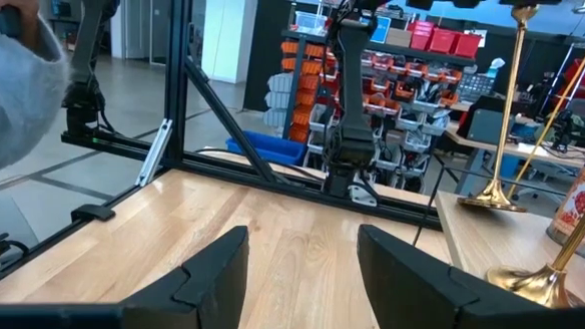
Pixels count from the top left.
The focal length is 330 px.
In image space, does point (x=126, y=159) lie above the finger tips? Yes.
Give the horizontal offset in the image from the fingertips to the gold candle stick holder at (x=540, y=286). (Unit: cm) Roughly 17.7 cm to the right for the gold candle stick holder at (x=540, y=286).
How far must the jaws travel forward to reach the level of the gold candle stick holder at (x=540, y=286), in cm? About 9.0 cm, forward only.
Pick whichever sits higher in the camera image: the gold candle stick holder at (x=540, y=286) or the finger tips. In the camera image, the finger tips appear higher than the gold candle stick holder at (x=540, y=286).
